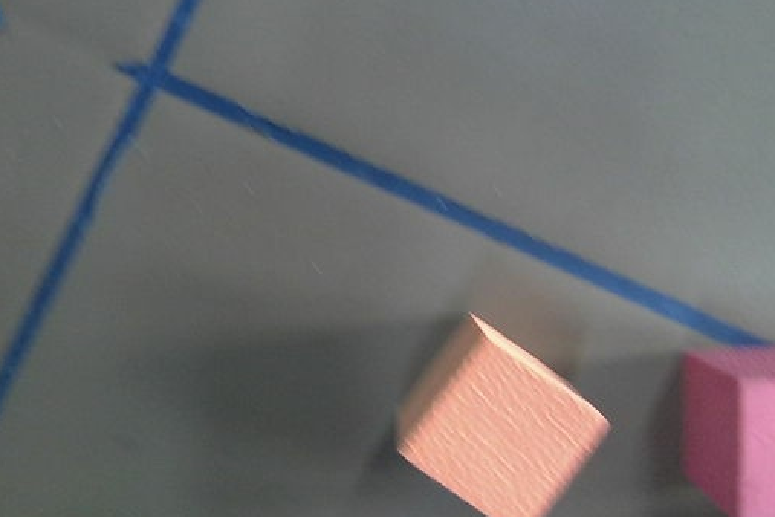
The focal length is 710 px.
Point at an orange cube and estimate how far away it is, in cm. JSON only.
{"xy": [496, 425], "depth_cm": 28.2}
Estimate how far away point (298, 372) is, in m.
0.342
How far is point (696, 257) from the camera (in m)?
0.340
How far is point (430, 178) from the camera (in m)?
0.341
